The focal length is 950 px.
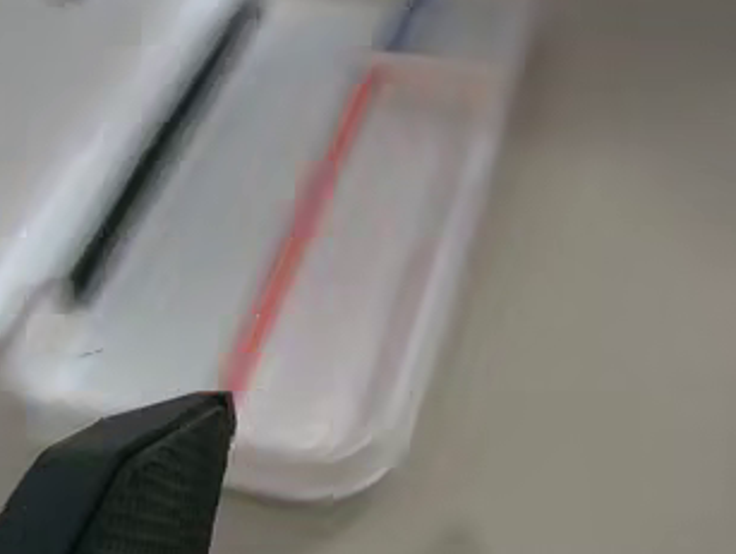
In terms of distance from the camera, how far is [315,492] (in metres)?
0.20

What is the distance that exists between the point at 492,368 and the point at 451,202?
5.2 cm

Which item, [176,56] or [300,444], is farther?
[176,56]

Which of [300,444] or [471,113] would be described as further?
[471,113]

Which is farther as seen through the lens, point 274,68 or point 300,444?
point 274,68

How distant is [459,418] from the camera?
0.693 ft

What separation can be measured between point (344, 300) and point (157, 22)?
84mm

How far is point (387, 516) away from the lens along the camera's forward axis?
197 mm

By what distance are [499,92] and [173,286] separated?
0.357ft

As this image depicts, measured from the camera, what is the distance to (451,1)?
0.30 m

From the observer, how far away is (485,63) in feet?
0.94

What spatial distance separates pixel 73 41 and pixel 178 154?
55 millimetres

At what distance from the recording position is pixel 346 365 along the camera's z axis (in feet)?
0.72

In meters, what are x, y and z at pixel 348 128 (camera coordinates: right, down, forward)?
(-0.005, -0.042, 0.274)

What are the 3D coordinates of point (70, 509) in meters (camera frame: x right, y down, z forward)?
(-0.022, 0.017, 0.071)

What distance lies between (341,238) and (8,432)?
9.0cm

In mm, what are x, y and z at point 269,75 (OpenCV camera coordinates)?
(-28, -58, 287)

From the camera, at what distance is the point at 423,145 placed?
0.876 feet

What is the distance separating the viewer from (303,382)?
21.8cm

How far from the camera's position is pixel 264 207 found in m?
0.25

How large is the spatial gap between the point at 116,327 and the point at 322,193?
6.4cm
